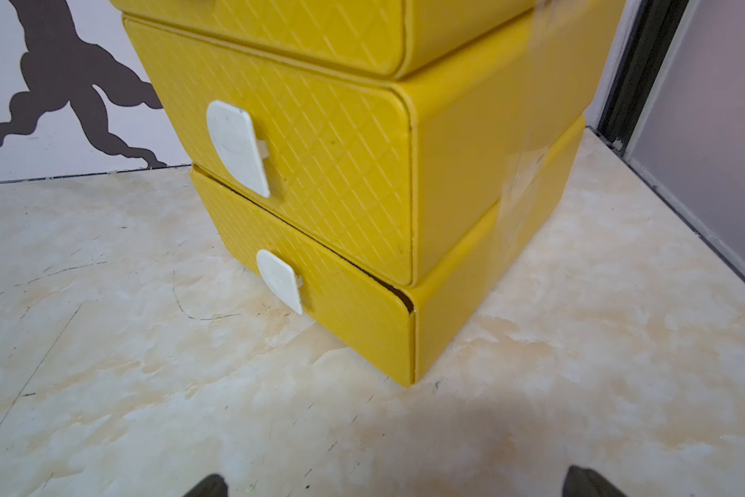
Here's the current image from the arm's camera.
[INFO] depth reading for the top drawer seen at (381, 32): 8.7 centimetres
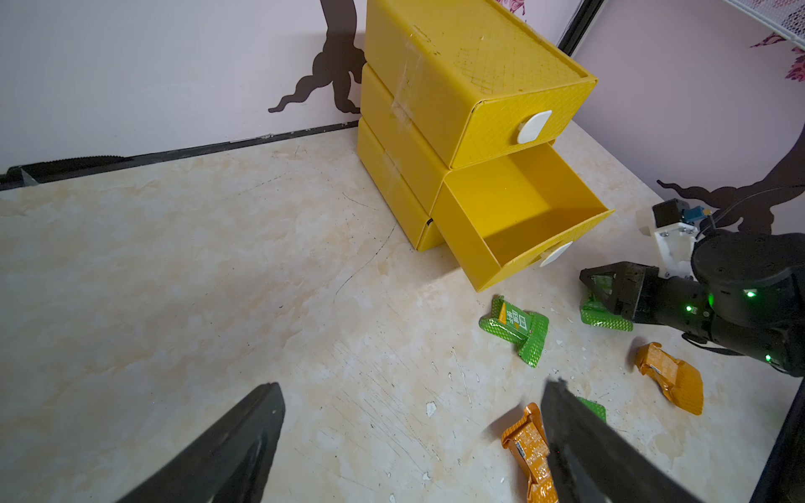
[INFO] depth reading for the top drawer seen at (471, 74): 25.6 centimetres
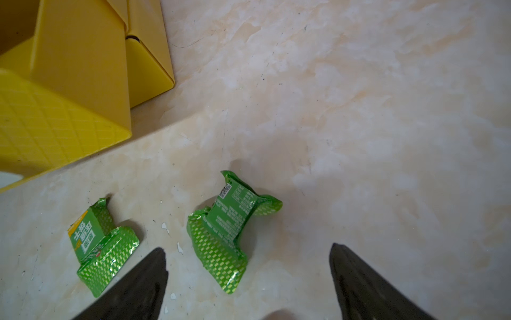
[INFO] depth reading for the green packet seen at (215, 224): 16.0 centimetres
